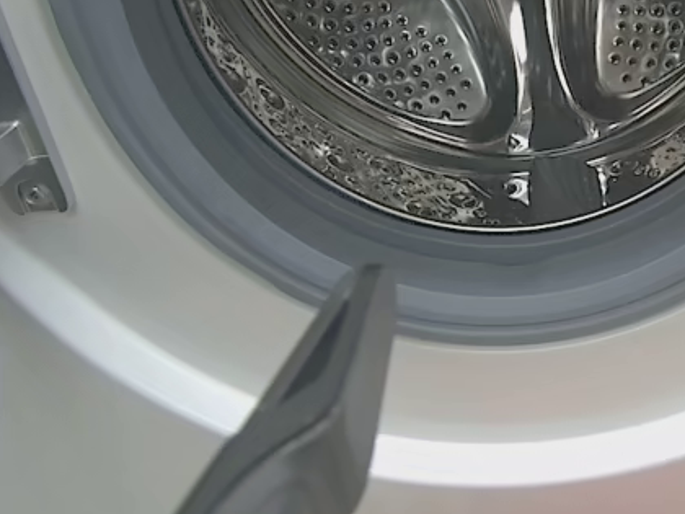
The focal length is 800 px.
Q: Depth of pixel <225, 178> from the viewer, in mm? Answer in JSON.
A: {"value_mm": 389}
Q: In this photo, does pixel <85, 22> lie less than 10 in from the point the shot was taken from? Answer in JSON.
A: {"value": false}
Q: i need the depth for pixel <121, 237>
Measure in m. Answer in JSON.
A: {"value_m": 0.407}
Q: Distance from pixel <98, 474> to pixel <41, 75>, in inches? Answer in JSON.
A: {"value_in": 9.4}
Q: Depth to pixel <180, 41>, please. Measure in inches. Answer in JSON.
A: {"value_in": 15.2}
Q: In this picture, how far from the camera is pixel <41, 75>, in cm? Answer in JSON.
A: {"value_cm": 37.1}
